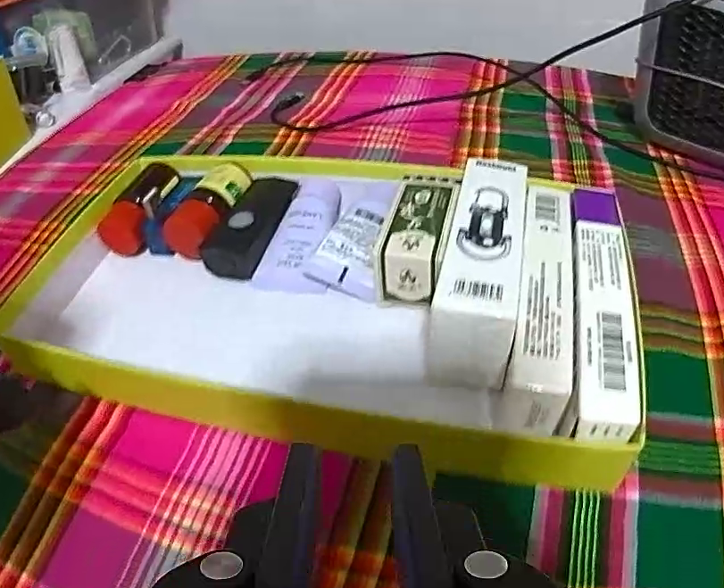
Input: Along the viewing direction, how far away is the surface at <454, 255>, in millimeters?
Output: 207 mm
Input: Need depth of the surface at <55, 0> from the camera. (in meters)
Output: 0.516 m
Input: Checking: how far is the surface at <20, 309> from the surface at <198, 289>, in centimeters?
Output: 9.5 cm
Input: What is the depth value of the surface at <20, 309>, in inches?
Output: 9.4 in
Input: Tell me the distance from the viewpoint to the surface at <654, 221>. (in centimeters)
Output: 29.2 cm
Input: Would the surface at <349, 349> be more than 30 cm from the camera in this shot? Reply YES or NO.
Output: NO
